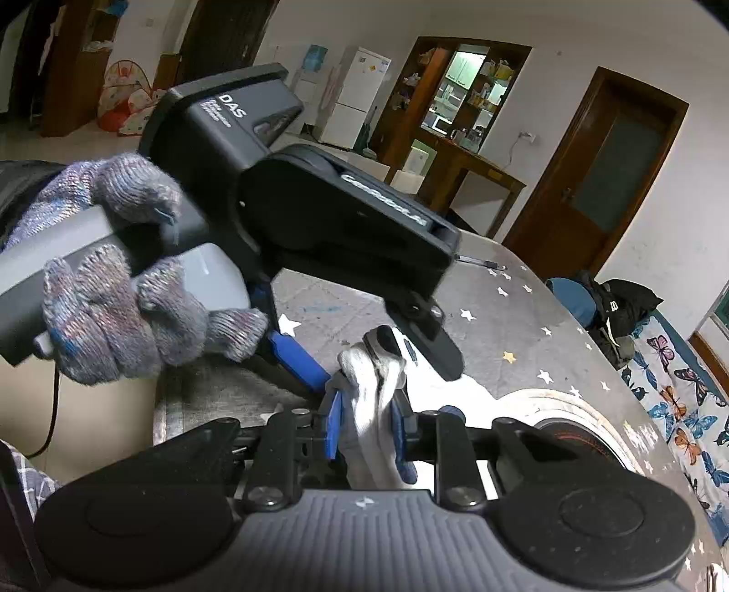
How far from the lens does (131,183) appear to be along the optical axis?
0.282 feet

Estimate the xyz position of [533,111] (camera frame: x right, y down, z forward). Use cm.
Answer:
(150.0, -180.3, 233.5)

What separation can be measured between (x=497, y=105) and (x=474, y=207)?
1123mm

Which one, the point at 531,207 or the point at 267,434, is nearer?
the point at 267,434

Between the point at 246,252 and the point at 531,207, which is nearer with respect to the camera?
the point at 246,252

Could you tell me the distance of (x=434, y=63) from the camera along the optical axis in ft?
11.516

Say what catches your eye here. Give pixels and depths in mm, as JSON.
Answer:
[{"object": "dark bag", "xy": [614, 309], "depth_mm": 1373}]

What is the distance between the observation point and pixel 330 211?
114 millimetres

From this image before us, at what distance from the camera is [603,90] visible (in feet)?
5.622

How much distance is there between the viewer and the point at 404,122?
385.8cm

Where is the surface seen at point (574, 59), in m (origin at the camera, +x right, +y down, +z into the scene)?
(1.801, -2.192, 1.850)

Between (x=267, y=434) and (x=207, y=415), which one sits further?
(x=207, y=415)

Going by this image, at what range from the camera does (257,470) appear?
6.4cm

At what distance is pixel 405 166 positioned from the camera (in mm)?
4275

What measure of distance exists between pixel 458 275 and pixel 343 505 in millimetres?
498

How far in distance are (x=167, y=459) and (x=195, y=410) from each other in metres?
0.148

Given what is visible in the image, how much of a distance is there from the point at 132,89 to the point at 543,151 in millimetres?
3769

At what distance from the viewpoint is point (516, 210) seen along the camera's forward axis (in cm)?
258.6
